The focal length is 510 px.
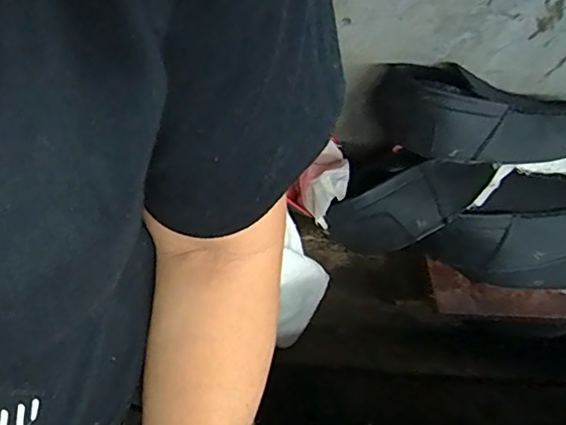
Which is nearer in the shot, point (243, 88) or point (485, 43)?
point (243, 88)

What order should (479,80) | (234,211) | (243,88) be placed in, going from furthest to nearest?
(479,80)
(234,211)
(243,88)

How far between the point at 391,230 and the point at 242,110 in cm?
49.4

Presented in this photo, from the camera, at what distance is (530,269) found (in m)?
0.708

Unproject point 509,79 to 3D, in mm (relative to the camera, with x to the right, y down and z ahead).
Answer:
(293, -178, 769)

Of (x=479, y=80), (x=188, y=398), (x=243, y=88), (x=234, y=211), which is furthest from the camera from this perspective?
(x=479, y=80)

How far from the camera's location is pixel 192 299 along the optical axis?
282mm

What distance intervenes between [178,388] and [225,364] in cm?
3.1

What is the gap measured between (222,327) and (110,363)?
0.064 m

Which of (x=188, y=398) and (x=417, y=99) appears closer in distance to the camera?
(x=188, y=398)

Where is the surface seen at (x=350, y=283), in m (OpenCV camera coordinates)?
(0.093, 0.104, 0.794)

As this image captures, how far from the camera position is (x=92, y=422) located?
263 millimetres

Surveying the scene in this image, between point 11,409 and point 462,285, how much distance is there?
610 mm

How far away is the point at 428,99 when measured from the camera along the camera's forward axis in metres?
0.678

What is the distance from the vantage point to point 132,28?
0.134 metres

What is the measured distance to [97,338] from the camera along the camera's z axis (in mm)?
248

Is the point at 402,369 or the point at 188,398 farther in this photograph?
the point at 402,369

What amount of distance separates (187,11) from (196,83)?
28mm

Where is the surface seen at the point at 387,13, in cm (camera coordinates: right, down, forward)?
(12.0, -24.0, 66.3)

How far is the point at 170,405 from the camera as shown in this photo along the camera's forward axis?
28.2 cm

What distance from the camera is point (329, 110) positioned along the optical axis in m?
0.268

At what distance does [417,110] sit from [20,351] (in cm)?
58.9

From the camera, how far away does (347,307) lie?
776mm
